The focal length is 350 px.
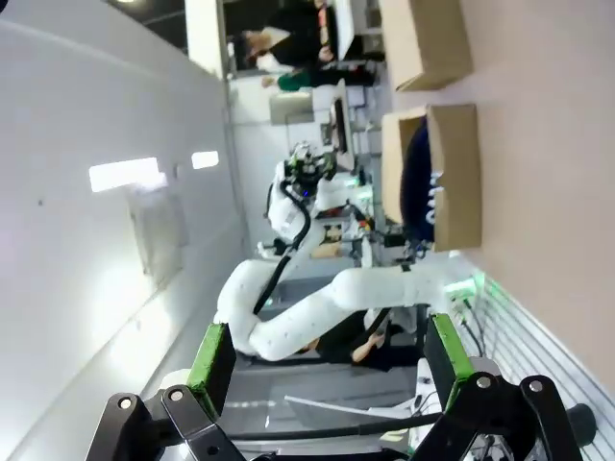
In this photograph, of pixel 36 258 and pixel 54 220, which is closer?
pixel 36 258

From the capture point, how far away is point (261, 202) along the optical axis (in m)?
6.062

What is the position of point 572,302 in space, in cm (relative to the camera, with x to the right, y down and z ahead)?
(29.6, 7.2, 30.8)

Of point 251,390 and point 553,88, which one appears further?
point 251,390

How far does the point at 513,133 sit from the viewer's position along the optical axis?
1.292 ft

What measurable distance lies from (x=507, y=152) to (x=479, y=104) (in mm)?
103

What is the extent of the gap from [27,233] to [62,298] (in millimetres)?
444

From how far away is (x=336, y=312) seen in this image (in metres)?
0.899

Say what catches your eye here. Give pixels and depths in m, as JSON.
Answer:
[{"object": "pouch", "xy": [416, 182], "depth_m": 0.672}, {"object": "box", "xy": [455, 173], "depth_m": 0.511}]

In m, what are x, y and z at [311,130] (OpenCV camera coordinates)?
(0.085, -1.835, 5.805)

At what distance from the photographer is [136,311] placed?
2.478 meters

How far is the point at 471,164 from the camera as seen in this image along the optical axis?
0.508 metres

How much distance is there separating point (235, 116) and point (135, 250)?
12.455 ft

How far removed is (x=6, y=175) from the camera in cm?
126.5

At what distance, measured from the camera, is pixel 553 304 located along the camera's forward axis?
0.346m

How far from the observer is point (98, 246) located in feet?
6.859

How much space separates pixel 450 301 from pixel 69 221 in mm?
2068

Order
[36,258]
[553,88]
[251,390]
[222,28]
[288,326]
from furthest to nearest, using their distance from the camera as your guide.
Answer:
[222,28] → [251,390] → [36,258] → [288,326] → [553,88]
